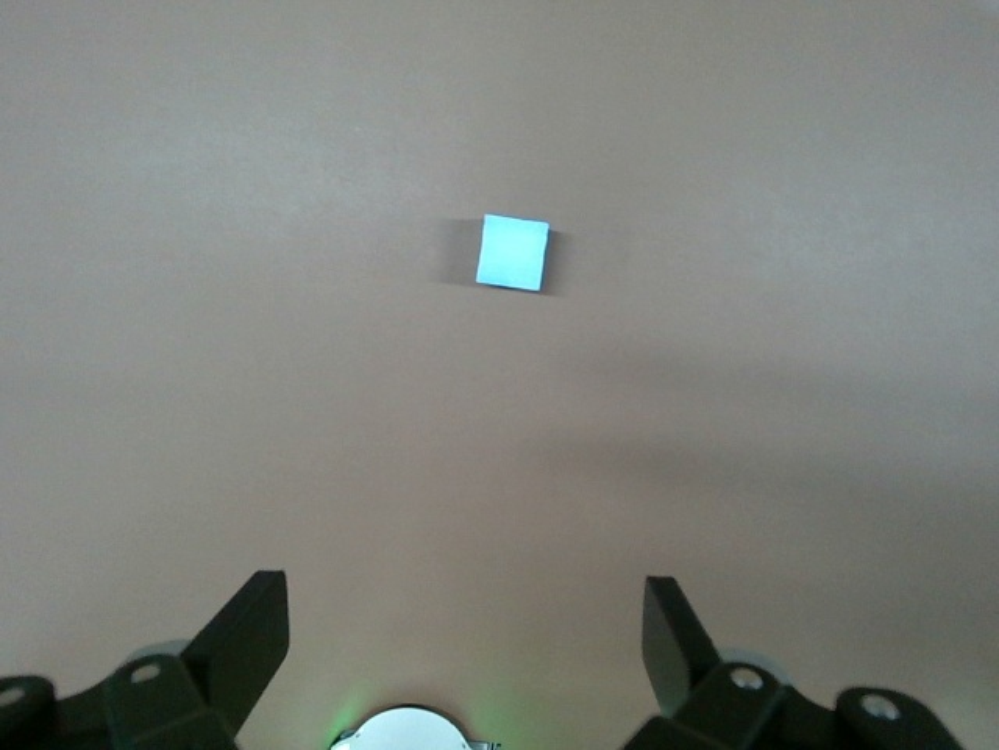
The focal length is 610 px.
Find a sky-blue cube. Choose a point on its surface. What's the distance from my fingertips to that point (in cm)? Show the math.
Where the fingertips would meet: at (466, 610), depth ≈ 16.4 cm
Sky-blue cube: at (511, 261), depth ≈ 55.3 cm
Forward = object depth − fingertip depth = 55.3 − 16.4 = 38.9 cm
Right of the fingertips ≈ 1.7 cm
Down from the fingertips ≈ -17.2 cm
Distance = √(forward² + right² + down²) = √(38.9² + 1.7² + (-17.2)²) = 42.6 cm
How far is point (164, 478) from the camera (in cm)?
64.8
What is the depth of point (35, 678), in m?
0.100
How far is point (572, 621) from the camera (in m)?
0.684
